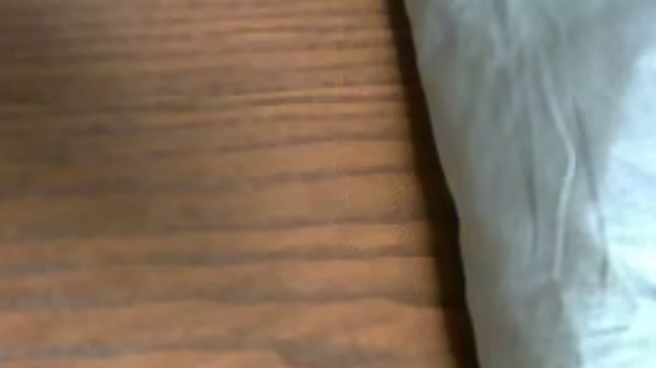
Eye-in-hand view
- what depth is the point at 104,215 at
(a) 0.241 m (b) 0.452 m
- a
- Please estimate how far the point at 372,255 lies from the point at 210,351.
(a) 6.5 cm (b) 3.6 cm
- a
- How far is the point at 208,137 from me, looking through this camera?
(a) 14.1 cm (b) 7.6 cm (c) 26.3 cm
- c
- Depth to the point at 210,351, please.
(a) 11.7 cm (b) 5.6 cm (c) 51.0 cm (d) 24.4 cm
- d
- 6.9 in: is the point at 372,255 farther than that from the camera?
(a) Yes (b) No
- a
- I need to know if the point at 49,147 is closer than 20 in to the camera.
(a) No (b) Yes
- b
